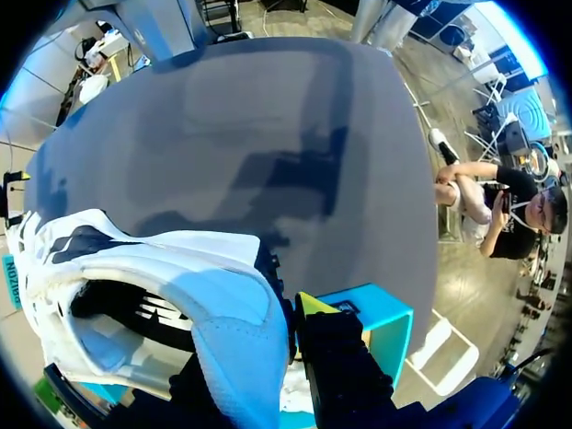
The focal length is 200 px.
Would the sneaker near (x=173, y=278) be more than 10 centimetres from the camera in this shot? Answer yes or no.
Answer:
No
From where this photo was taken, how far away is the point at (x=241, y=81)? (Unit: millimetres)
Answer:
348 millimetres
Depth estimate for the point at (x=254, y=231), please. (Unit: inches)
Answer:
13.9 inches
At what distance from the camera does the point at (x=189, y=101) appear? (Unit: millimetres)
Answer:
336 millimetres
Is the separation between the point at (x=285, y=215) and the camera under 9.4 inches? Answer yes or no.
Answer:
No
